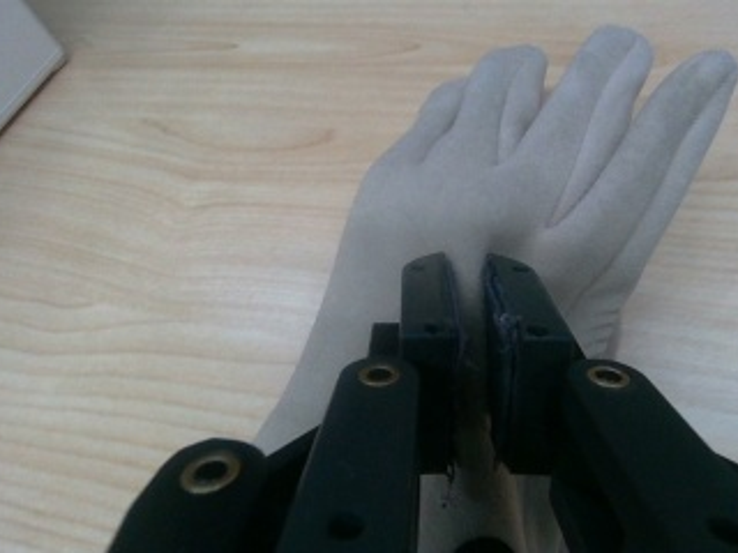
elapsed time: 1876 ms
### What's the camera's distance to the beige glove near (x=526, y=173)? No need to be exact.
0.11 m

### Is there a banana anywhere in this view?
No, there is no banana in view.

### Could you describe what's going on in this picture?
A pale grey glove lies on a light wood-grain surface with its fingers pointing toward the top right. The two dark jaws of a gripper reach in from the bottom, over the glove. The corner of a pale object shows at the top left.

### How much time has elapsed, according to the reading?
1876 ms

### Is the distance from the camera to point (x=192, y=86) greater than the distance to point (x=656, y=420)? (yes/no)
Yes

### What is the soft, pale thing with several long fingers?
It is a glove.

